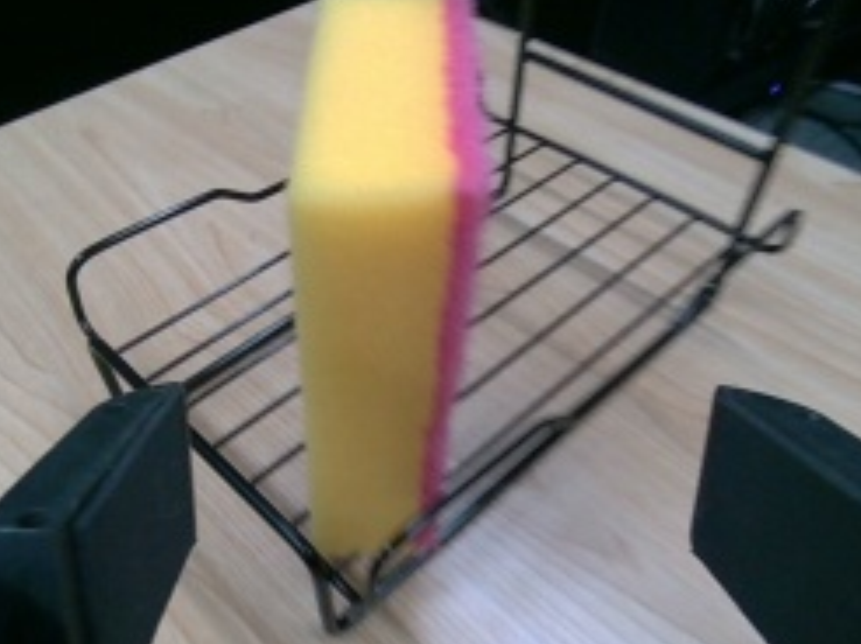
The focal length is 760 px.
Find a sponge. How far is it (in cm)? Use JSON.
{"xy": [386, 190], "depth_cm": 10.8}
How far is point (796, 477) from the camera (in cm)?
8.2
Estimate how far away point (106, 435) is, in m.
0.08
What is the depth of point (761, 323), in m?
0.29
